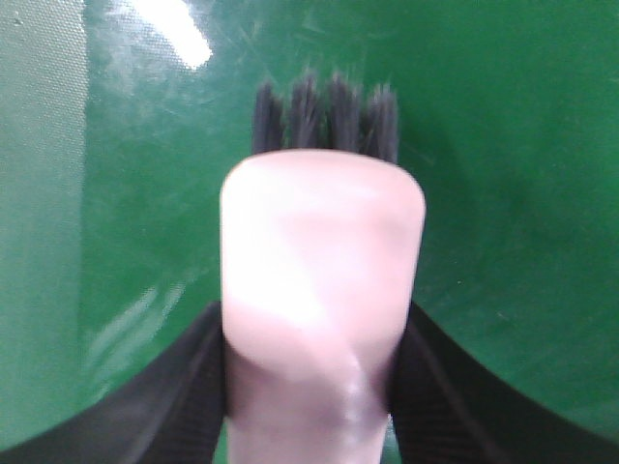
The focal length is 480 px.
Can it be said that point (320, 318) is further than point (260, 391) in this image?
Yes

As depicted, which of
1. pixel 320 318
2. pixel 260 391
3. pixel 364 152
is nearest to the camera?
pixel 260 391

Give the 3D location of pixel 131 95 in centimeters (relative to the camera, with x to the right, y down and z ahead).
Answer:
(-6.9, -4.7, 18.7)

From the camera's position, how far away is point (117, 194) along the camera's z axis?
20.1 centimetres

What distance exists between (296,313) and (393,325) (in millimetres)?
22

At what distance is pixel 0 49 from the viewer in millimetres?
183

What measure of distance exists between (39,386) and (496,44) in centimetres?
25.4

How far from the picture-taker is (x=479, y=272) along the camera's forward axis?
210 mm

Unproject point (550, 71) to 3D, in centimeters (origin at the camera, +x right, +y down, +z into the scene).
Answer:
(9.1, -5.5, 18.2)

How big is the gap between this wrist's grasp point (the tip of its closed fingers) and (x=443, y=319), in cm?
11.5

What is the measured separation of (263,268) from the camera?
4.01 inches

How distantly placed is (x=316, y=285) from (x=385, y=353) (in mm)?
24

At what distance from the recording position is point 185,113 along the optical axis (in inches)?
7.44

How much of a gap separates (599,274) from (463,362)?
0.15m

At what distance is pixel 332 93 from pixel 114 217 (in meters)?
0.12

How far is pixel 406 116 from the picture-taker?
18.9cm

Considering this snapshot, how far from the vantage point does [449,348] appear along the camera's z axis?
0.324 ft

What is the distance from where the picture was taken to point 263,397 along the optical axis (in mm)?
75

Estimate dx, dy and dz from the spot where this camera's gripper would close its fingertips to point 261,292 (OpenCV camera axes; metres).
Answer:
(-0.010, -0.014, -0.017)

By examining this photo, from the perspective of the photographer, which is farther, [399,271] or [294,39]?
[294,39]

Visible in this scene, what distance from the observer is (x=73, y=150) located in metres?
0.20

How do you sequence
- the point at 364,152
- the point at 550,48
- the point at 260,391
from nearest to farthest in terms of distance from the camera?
the point at 260,391
the point at 364,152
the point at 550,48

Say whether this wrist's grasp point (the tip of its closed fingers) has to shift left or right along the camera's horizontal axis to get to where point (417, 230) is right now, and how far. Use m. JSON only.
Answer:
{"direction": "right", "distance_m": 0.024}

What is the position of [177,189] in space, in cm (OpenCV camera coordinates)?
(-5.5, -1.1, 19.9)

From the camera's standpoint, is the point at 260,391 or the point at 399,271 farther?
the point at 399,271

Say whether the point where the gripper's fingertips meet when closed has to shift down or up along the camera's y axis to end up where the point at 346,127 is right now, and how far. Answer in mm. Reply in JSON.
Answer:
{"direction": "up", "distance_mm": 53}

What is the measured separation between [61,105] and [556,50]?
7.50 inches
